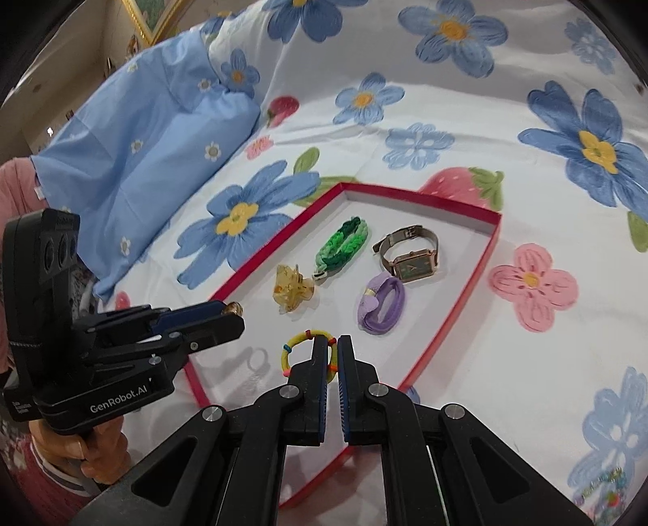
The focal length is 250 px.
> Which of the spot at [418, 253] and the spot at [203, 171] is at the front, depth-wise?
The spot at [418, 253].
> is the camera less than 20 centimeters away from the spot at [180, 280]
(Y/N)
N.
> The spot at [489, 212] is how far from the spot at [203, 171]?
59.7 centimeters.
